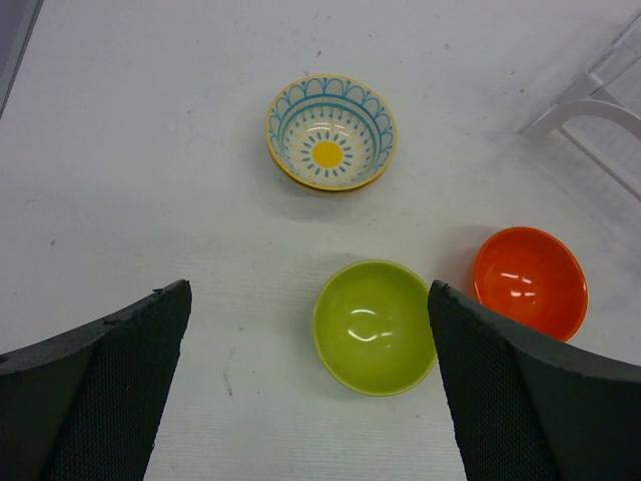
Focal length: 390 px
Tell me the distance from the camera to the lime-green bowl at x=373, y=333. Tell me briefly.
The depth of the lime-green bowl at x=373, y=333 is 36.0 cm.

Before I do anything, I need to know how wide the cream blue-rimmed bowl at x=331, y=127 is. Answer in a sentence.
The width of the cream blue-rimmed bowl at x=331, y=127 is 12.0 cm.

